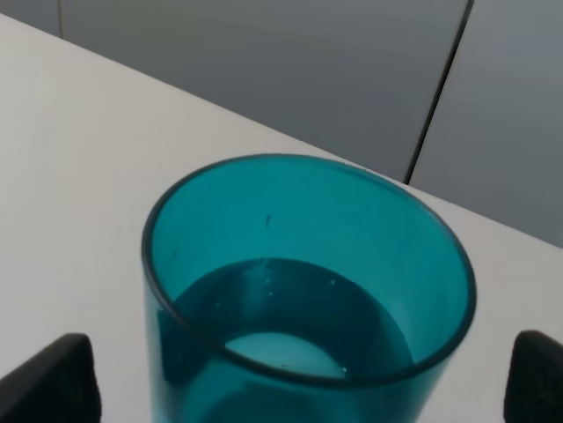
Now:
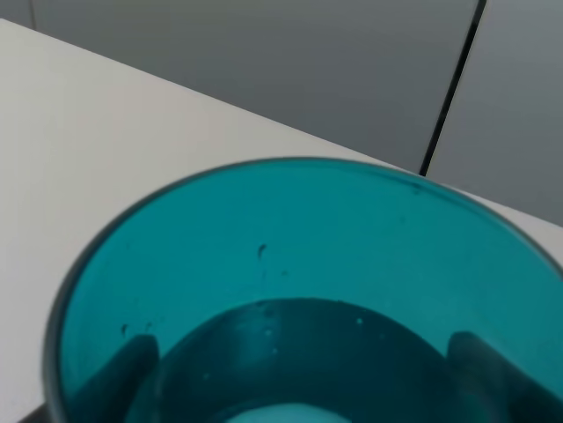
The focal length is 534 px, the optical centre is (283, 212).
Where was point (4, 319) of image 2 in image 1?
[31, 278]
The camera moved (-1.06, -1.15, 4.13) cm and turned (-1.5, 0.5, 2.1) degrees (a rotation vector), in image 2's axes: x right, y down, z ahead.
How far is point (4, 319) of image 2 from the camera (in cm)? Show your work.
Same point in image 1: (31, 278)
Lens distortion: small
With the camera's turn undone = (31, 278) rotated by (1.5, -0.5, -2.1) degrees = (28, 273)
Parallax in y = 273 - 319 = -46 px
Pixels from centre = 273 - 212 = 61 px
Depth = (focal length * move down - pixels from centre * move ahead) / parallax = (534 * (-1.15) - 61 * 4.13) / (-46) = (-614.1 - 251.93) / (-46) = -866.03 / (-46) = 18.8 cm
